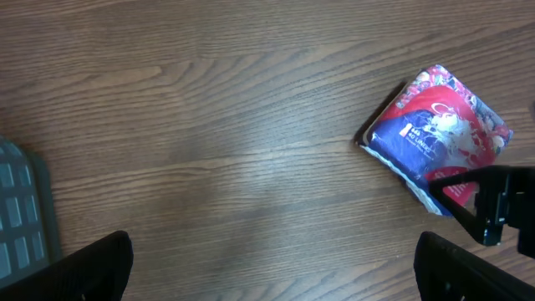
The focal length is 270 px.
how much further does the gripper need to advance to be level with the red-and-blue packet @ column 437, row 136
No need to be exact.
Still 21 cm.

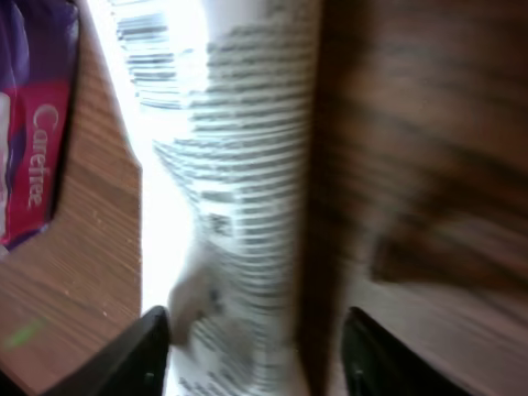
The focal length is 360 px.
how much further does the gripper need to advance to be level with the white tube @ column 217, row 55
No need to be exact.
Still 1 cm.

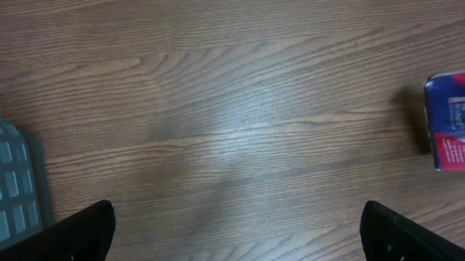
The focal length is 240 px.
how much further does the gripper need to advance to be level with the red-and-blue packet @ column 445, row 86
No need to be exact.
Still 22 cm.

